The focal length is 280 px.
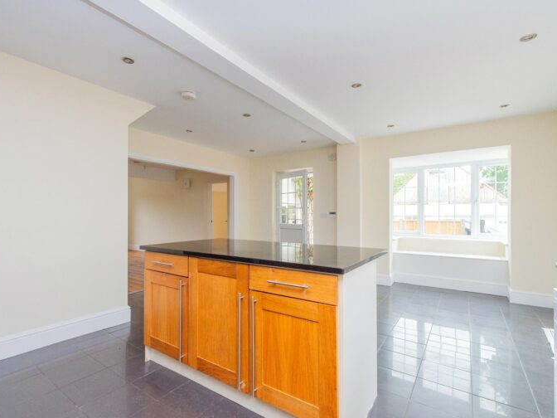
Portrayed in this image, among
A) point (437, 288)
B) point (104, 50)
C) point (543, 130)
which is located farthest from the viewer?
point (437, 288)

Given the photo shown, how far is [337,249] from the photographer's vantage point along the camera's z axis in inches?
79.4

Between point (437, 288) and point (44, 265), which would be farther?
point (437, 288)

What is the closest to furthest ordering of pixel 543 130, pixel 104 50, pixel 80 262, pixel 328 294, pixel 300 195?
pixel 328 294 < pixel 104 50 < pixel 80 262 < pixel 543 130 < pixel 300 195

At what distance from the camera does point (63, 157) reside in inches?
97.2

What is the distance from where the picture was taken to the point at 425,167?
5419 millimetres

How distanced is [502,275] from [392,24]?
398 centimetres

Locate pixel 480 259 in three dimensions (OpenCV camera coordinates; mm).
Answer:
(2927, 734, 4427)

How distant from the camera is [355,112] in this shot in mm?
3623

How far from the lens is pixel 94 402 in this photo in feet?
5.38

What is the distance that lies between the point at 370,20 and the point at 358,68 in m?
0.64

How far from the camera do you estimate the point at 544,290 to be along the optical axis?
3835 mm

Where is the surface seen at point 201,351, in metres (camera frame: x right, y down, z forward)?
(-0.51, 0.91, 1.79)

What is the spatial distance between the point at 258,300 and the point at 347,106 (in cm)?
268

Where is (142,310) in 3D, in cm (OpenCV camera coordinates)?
(-164, 121, 327)

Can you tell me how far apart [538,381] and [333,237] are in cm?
347

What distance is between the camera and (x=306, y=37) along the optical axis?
2072mm

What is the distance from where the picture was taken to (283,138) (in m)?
4.81

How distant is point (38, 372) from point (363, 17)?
131 inches

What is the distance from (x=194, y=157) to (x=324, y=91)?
2.81 meters

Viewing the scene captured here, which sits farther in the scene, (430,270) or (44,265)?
(430,270)

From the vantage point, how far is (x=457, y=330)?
9.71 ft

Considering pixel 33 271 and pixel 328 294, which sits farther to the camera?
pixel 33 271
